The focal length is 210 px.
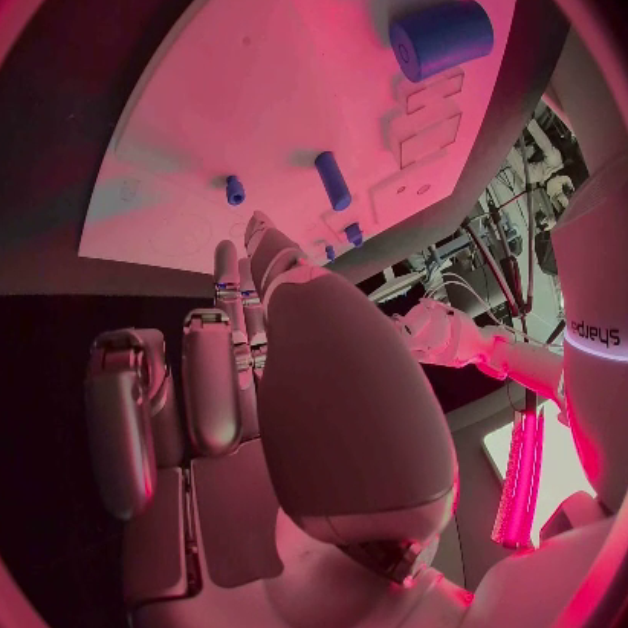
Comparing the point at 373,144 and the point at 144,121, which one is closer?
the point at 144,121

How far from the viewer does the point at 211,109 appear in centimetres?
8.6

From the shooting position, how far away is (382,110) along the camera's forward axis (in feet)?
0.431

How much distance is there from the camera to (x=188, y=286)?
0.277 m

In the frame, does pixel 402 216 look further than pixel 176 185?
Yes

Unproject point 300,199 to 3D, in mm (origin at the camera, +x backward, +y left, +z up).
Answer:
(-205, 13, 97)

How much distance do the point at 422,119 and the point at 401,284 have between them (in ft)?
5.551

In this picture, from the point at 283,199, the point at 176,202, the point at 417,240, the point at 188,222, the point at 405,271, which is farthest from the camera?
the point at 405,271

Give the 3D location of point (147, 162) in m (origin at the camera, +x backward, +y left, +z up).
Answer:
(-0.092, 0.107, 0.080)

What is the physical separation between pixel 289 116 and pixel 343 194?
0.058 m

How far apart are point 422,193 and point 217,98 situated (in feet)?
0.977

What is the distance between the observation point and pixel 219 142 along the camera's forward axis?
0.356 ft

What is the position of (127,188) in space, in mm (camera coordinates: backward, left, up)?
(-97, 131, 72)

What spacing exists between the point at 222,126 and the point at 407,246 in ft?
1.954

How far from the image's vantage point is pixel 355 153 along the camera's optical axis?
0.169 m

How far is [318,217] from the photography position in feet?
0.827

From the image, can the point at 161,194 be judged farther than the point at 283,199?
No

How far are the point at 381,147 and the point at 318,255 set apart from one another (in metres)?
0.208

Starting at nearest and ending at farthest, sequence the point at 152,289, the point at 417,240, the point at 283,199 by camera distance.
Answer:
the point at 283,199
the point at 152,289
the point at 417,240

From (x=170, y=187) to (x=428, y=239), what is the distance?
0.689 metres

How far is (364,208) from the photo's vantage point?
265 millimetres

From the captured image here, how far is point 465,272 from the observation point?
1.322 m

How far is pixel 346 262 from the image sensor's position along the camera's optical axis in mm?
498
